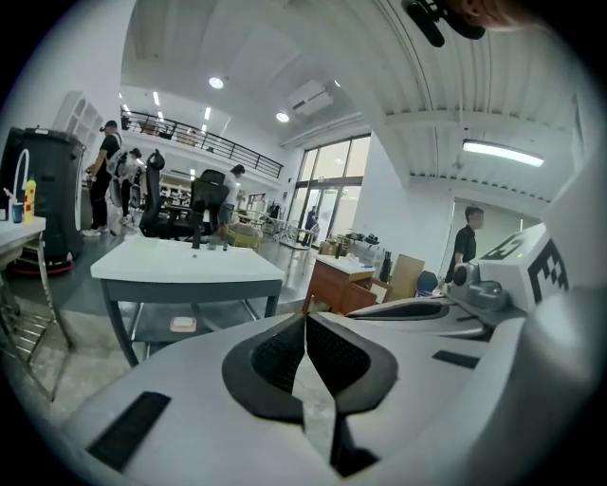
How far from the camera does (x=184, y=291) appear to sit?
0.37 metres

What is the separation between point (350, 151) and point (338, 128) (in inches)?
38.04

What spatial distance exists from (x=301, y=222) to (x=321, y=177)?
1.97 metres

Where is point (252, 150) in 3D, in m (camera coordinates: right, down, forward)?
(-2.218, -3.983, 5.348)

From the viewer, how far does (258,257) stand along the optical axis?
782 millimetres

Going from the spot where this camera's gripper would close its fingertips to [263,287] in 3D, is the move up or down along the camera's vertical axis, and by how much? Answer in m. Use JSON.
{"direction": "down", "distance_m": 0.132}

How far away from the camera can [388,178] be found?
323.7 centimetres

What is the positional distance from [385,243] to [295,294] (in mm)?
2770

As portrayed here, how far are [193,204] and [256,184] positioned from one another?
519.8 cm

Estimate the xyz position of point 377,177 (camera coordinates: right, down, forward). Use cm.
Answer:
(197.5, -179.6, 345.8)

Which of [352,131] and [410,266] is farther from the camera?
[352,131]

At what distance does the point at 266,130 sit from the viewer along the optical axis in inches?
208.74

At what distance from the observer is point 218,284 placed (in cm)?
44.1

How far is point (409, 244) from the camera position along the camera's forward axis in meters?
2.84

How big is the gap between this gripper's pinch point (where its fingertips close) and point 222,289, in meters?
0.47

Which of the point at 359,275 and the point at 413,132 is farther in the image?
the point at 413,132

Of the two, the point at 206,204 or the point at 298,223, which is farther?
the point at 298,223

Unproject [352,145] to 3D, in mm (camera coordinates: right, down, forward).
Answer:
(1696, -3446, 4367)

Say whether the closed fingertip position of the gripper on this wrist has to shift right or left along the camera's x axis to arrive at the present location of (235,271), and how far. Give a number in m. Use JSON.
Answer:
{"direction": "left", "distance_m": 0.269}

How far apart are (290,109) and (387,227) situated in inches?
211.86

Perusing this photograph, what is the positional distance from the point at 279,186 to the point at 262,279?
6.68 m

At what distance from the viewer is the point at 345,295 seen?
1121 millimetres

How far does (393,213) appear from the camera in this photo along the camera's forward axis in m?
3.14

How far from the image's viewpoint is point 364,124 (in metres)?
3.58

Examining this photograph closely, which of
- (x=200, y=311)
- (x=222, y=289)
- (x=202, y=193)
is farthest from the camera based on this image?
(x=202, y=193)

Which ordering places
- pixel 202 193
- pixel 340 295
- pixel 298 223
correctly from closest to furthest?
pixel 340 295 < pixel 202 193 < pixel 298 223

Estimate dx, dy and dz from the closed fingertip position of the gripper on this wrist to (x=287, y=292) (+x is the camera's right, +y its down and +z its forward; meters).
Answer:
(-0.187, 0.488, 1.387)
